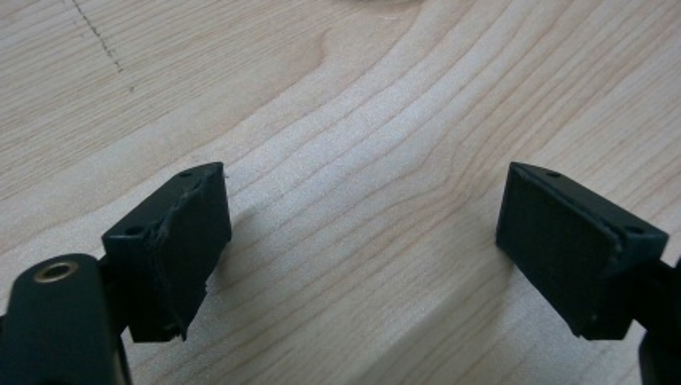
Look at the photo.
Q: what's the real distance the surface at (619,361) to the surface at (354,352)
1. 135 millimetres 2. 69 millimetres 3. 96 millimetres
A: 2
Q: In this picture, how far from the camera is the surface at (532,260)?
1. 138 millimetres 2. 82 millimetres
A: 2
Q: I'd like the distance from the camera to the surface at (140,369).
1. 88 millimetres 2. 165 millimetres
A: 1
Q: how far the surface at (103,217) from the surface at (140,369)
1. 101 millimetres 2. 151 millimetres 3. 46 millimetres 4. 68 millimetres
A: 3
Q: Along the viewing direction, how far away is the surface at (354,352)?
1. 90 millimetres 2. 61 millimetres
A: 1
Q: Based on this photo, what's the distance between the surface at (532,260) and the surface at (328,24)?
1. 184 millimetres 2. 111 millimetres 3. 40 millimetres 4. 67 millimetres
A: 2
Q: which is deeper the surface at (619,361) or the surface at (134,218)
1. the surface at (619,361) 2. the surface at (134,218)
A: 1
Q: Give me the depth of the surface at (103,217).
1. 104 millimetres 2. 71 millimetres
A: 1
